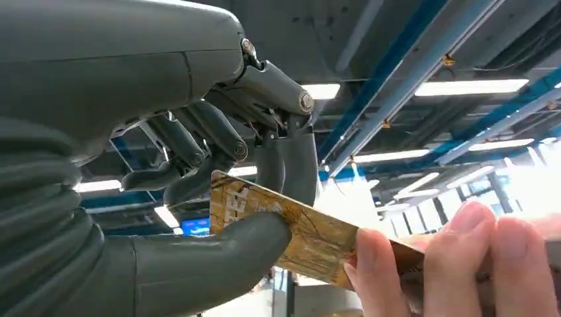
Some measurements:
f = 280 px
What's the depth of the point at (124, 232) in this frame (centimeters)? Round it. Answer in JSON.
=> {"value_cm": 570}
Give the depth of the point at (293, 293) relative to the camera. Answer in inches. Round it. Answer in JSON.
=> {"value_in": 44}
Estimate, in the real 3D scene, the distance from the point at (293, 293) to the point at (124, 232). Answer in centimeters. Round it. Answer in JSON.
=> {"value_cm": 572}
